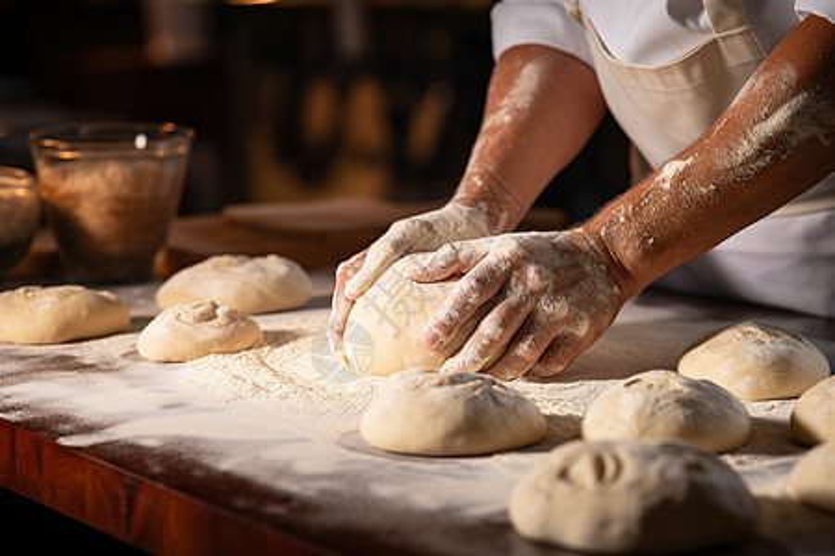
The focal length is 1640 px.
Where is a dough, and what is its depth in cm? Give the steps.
Pixel: (449, 416)
Endpoints: (364, 414), (544, 417)
Apparent size = √((544 − 364)² + (417 − 414)²) = 180 px
Actual size ≈ 13.0 cm
Depth = focal length × actual size ÷ apparent size = 1640 × 13.0 ÷ 180 = 118.4 cm
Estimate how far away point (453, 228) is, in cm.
150.0
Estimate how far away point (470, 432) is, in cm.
117.6
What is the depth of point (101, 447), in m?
1.20
